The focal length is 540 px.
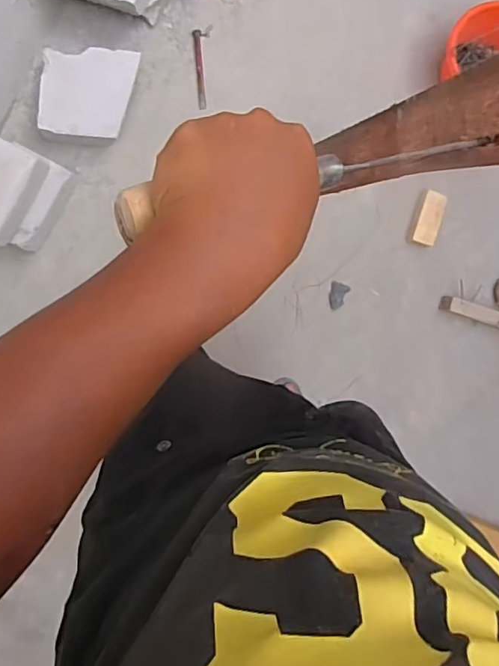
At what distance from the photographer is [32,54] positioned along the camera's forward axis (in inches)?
43.26

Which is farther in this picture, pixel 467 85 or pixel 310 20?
pixel 310 20

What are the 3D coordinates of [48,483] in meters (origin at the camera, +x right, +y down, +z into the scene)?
(-0.076, 0.053, 0.215)

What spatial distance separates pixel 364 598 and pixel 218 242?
0.540 ft

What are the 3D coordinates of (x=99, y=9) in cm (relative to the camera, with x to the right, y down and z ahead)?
(-33.3, -72.5, 108.8)

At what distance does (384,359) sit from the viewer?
1357mm

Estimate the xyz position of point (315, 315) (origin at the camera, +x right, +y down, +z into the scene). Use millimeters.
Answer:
(160, -61, 1322)

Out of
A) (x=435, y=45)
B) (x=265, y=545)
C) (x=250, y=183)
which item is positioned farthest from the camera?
(x=435, y=45)

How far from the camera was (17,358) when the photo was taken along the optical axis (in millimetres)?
221

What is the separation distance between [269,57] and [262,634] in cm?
128.2

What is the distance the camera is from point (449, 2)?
1.211 m

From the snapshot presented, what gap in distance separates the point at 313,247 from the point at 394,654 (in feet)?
3.703

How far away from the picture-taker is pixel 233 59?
1.217 meters

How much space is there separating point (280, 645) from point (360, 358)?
1160 mm

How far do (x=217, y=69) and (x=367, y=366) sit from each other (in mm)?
808

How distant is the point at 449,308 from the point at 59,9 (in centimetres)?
113.0

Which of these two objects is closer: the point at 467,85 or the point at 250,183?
the point at 250,183

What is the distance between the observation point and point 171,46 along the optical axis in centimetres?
118.7

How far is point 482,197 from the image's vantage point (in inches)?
50.06

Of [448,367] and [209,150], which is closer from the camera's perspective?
[209,150]

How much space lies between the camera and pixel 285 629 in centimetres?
23.1

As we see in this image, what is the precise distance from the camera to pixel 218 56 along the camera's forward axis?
3.955 ft

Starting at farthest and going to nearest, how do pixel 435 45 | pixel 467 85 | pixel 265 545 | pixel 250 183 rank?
pixel 435 45, pixel 467 85, pixel 265 545, pixel 250 183
